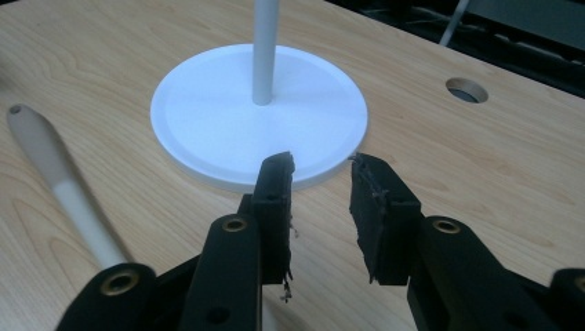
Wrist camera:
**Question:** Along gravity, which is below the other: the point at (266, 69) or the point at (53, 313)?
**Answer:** The point at (53, 313) is lower.

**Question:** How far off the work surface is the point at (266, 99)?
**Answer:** Its height is 0.6 inches.

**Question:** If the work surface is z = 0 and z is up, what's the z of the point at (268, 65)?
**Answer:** It's 2.1 inches up.

